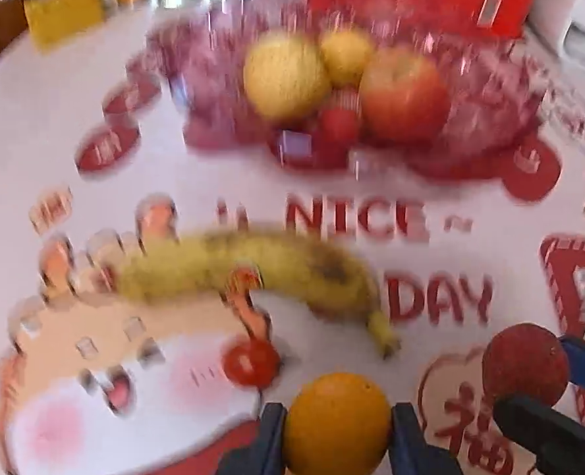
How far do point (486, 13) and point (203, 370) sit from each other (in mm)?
491

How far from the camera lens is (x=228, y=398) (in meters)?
0.186

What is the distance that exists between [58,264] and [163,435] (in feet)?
0.437

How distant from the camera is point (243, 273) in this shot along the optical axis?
0.198 metres

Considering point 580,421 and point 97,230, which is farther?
point 97,230

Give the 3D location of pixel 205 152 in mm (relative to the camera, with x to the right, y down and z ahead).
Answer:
(-63, -63, 286)

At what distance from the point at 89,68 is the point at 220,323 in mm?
342

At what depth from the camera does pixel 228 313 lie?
21.3 centimetres

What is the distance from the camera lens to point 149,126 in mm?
306

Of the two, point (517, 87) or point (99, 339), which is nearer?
point (99, 339)

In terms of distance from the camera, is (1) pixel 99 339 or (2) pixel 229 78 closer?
(1) pixel 99 339

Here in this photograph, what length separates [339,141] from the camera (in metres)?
0.265

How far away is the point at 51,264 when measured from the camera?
0.232 meters

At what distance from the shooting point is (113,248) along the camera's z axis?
0.239 metres

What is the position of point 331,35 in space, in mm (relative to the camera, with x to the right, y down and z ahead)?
(27, -165, 299)

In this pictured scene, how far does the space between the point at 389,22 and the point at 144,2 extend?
14.15 inches

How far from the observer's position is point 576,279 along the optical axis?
0.229 metres
